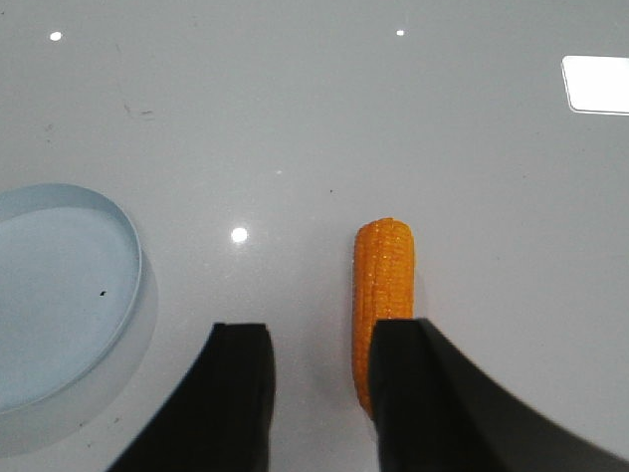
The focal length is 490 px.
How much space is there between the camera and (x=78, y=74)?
0.501m

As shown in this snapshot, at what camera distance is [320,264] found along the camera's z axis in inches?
14.94

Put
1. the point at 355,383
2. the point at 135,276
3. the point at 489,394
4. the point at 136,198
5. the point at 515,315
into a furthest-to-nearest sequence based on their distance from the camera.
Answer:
1. the point at 136,198
2. the point at 135,276
3. the point at 515,315
4. the point at 355,383
5. the point at 489,394

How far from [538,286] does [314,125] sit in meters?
0.233

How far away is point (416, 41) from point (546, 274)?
27.7cm

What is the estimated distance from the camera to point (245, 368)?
0.096m

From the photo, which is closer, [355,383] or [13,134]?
[355,383]

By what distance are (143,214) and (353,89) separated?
229 millimetres

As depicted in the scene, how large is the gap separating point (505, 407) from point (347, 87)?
430mm

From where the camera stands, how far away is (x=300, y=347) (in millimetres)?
347

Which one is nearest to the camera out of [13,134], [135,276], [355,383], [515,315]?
[355,383]

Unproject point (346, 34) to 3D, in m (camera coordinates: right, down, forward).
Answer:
(0.034, -0.213, 0.517)

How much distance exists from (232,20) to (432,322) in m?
0.391

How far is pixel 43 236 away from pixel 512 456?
41.6 cm

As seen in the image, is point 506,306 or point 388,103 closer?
point 506,306

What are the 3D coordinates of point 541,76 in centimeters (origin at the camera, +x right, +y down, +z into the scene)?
(21.8, -15.4, 47.3)

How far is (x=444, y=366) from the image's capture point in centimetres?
9.5

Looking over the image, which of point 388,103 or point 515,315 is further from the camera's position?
point 388,103

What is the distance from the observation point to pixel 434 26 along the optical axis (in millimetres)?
517

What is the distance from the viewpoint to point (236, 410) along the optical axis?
0.278 ft

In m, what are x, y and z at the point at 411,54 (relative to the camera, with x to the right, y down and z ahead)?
(0.098, -0.184, 0.496)

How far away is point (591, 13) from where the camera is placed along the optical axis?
51.8 cm

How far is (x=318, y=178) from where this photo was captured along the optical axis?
422 mm
